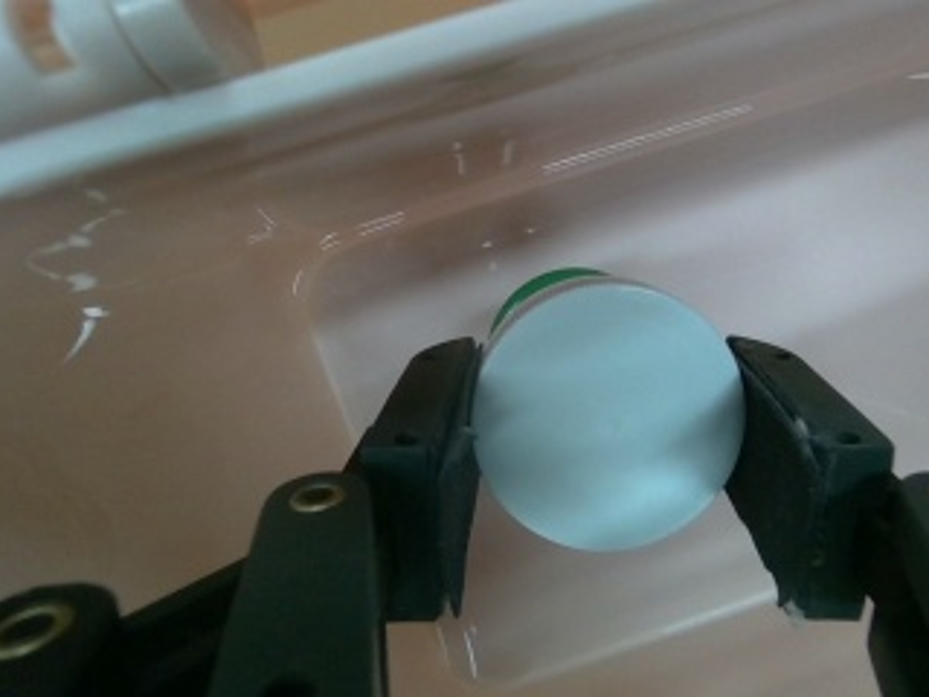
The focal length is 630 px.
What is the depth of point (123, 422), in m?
0.17
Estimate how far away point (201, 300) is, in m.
0.17
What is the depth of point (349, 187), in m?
0.16
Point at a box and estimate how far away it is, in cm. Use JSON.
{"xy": [866, 245], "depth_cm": 18.2}
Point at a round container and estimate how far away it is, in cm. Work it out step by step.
Pixel: (608, 416)
Endpoints: (609, 277), (609, 550)
Size in pixels = 550 - 277 = 273 px
Real size: about 4.1 cm
Depth = focal length * real size / size in pixels = 630 * 4.1 / 273 = 9.5 cm
